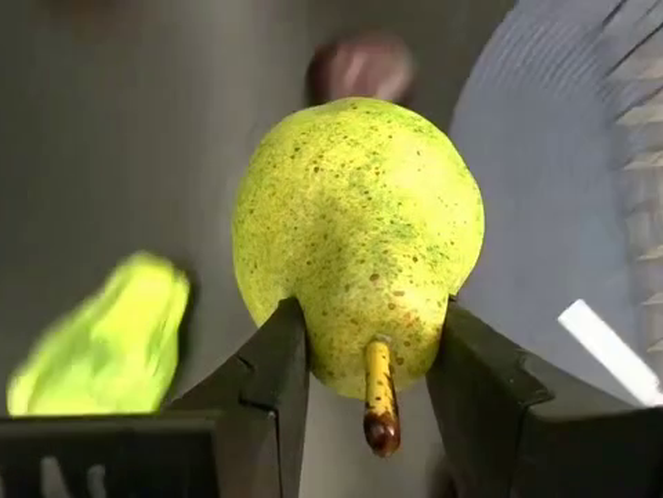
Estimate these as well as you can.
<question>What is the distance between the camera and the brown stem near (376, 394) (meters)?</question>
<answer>The camera is 0.077 m from the brown stem near (376, 394).</answer>
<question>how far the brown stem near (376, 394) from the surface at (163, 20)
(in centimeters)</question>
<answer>It comes to 27.5 cm.</answer>
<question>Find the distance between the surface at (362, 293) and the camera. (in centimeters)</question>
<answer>It's about 8.8 cm away.</answer>
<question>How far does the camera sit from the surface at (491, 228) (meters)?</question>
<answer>Roughly 0.272 m.</answer>
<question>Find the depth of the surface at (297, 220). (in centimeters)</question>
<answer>Maybe 10.4 cm.</answer>
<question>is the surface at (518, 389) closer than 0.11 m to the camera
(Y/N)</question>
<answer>Y</answer>
